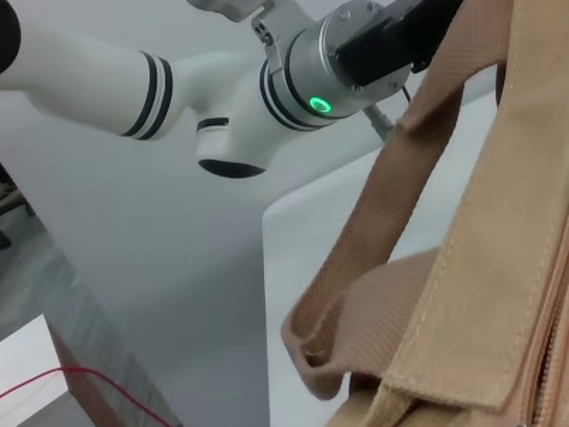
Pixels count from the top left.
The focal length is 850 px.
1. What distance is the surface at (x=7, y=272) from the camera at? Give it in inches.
Approximately 155.4 in.
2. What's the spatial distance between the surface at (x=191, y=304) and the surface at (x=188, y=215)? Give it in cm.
~10.8 cm
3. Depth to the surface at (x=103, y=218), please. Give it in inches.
35.7 in from the camera.
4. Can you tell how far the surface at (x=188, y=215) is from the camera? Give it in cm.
Roughly 91.4 cm from the viewpoint.
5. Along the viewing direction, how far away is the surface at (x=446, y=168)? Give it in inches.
The depth is 30.8 in.
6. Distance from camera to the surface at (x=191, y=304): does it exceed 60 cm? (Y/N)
Y
